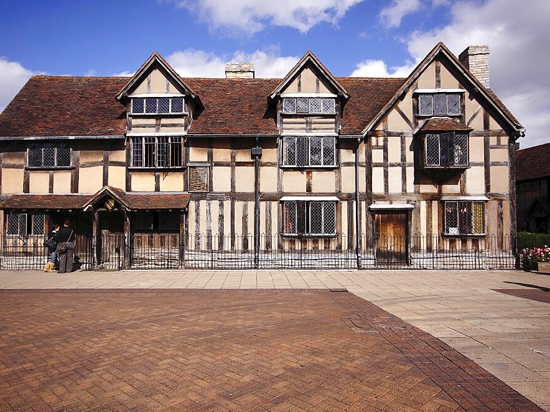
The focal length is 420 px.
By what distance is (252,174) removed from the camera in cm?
1876

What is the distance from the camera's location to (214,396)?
15.2 ft

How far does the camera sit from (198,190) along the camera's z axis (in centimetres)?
1861

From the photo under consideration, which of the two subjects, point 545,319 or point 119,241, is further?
point 119,241

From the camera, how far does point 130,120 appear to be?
1876cm

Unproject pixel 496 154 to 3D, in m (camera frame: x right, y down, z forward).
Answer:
(9.91, -2.31, 19.02)

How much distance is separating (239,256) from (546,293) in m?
11.2

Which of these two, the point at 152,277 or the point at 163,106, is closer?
the point at 152,277

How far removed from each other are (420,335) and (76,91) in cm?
2037

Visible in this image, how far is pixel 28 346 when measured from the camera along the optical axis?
637 cm

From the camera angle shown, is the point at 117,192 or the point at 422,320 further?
the point at 117,192

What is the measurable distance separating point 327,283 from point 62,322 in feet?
27.2

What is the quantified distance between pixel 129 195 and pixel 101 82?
7.32 m

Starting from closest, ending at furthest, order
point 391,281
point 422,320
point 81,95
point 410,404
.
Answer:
point 410,404
point 422,320
point 391,281
point 81,95

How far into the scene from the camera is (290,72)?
18.6 meters

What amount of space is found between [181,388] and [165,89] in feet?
53.6

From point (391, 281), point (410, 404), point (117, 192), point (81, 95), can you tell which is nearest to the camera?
point (410, 404)

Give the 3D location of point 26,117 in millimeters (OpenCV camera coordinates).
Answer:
(-11611, -4127, 19256)

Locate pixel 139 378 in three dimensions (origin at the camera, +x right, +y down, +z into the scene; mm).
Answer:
(-1667, 2130, 5115)

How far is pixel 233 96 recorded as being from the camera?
68.7 ft

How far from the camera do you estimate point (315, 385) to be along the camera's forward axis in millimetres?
4972

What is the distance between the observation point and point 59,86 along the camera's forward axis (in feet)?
69.7

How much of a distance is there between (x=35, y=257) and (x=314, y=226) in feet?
40.7
